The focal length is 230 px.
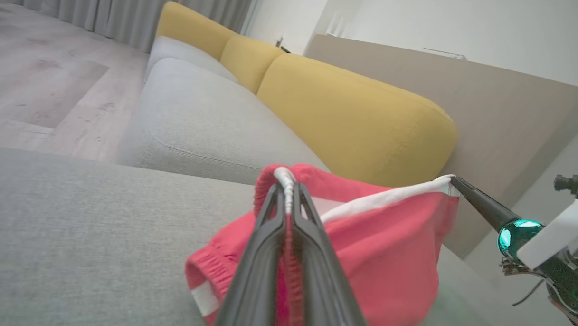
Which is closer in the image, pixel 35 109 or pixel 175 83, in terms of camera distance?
pixel 175 83

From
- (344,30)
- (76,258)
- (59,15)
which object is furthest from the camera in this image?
(59,15)

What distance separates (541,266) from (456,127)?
69.6cm

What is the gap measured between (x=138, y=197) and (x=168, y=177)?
6.1 cm

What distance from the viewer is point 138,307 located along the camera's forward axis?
137mm

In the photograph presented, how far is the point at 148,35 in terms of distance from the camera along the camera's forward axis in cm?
278.9

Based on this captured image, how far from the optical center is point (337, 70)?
3.410ft

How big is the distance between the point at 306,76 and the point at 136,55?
224.9 centimetres

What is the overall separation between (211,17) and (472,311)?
360.5 centimetres

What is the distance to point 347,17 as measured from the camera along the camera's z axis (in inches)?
69.55

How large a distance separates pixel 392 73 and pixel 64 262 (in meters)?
1.272

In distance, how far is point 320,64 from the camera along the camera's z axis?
114.8cm

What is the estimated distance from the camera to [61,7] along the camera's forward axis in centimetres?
230.9

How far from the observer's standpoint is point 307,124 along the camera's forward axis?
1022 mm

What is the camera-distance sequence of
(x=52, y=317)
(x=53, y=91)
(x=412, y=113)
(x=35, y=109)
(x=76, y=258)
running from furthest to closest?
(x=53, y=91) > (x=35, y=109) > (x=412, y=113) > (x=76, y=258) > (x=52, y=317)

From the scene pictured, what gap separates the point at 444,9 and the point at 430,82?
63.2cm

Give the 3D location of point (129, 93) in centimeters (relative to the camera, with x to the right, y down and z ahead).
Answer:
(-101.1, -44.4, 145.6)

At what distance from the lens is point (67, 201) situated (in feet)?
0.604

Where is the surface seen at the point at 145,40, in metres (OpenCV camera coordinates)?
(-1.741, -1.492, 2.799)

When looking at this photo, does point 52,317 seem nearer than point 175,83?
Yes

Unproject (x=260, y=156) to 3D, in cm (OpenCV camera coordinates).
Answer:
(-6.9, -1.6, 56.4)

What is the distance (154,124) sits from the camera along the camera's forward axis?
0.481m

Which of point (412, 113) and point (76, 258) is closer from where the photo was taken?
point (76, 258)
